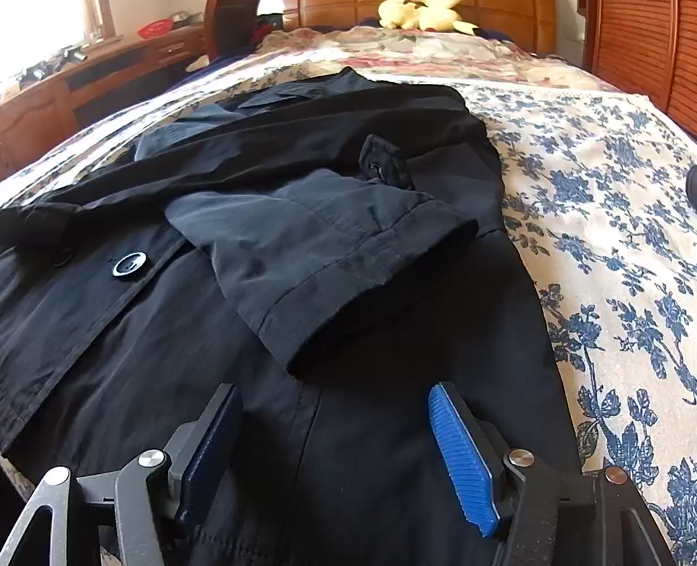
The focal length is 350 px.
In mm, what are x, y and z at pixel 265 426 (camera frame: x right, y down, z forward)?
(-28, 48, 108)

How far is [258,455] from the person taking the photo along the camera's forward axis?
101 mm

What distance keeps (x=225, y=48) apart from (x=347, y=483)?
5.391 ft

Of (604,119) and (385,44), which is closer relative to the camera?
(604,119)

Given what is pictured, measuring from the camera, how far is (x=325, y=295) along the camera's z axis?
5.13 inches

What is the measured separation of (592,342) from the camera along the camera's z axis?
136 mm

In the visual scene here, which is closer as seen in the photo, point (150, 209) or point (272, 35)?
point (150, 209)

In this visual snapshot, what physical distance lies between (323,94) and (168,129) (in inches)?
9.60

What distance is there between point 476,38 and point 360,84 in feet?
3.846

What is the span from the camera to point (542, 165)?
0.313 metres

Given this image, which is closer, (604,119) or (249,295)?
(249,295)

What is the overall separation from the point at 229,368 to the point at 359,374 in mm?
50

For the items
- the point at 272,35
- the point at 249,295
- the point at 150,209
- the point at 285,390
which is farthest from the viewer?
the point at 272,35

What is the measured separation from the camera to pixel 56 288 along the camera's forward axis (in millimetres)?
174

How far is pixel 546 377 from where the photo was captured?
0.111 metres

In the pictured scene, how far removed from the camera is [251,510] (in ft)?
0.287

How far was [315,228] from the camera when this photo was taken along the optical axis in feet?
0.543

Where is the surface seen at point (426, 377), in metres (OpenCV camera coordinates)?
(0.028, 0.034, 0.121)

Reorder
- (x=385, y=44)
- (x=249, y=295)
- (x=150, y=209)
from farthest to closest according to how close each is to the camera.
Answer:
(x=385, y=44) → (x=150, y=209) → (x=249, y=295)

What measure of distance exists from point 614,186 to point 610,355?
0.852 ft

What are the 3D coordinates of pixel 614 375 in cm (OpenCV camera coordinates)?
(12.0, 4.0, 11.9)

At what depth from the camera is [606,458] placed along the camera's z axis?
9.0 cm

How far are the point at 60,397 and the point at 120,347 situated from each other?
4.3 centimetres
